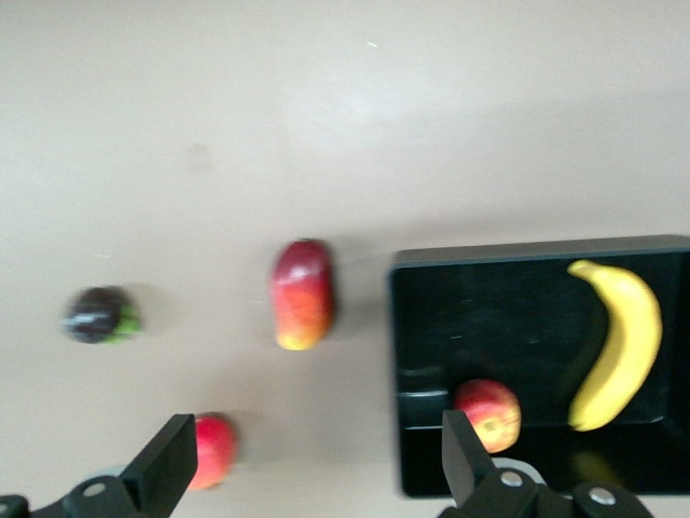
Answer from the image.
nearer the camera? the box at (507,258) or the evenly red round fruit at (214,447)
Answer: The nearer one is the box.
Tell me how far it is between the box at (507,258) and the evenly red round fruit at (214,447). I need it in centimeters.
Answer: I'd say 37.6 centimeters.
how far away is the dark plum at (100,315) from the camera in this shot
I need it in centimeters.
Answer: About 44.7 centimeters.
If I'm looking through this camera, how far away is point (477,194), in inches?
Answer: The camera is 17.2 inches from point (477,194).
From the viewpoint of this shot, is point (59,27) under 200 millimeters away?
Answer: no
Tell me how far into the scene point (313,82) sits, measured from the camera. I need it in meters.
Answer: Its depth is about 0.421 meters.
